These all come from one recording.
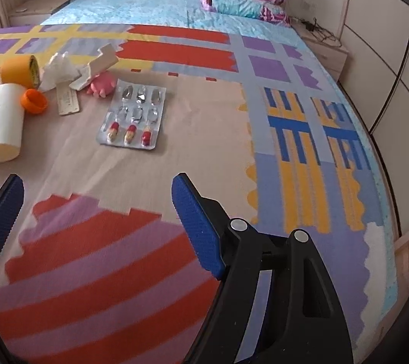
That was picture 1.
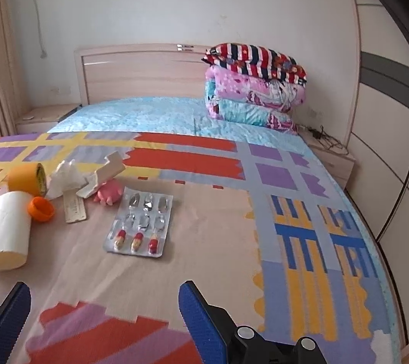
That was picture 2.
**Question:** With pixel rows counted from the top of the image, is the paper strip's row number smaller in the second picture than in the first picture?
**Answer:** No.

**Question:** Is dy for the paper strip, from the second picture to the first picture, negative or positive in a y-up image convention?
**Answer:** Positive.

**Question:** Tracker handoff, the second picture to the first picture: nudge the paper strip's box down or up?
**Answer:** Up.

